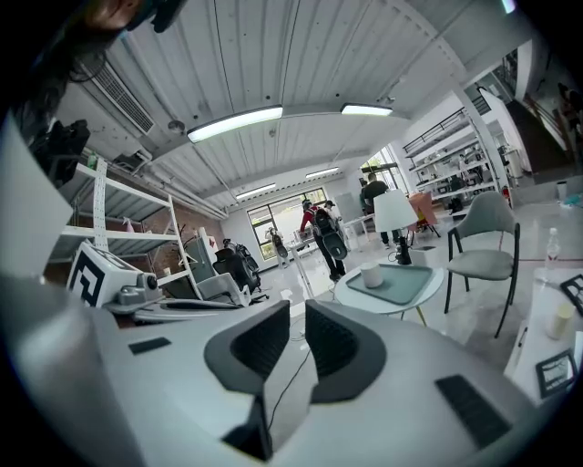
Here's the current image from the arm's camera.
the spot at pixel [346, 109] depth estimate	162.8 centimeters
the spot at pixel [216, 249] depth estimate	247.9 centimeters
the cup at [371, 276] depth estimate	50.1 centimeters
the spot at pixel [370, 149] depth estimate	378.3 centimeters
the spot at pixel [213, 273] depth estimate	209.0 centimeters
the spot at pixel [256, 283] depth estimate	211.8 centimeters
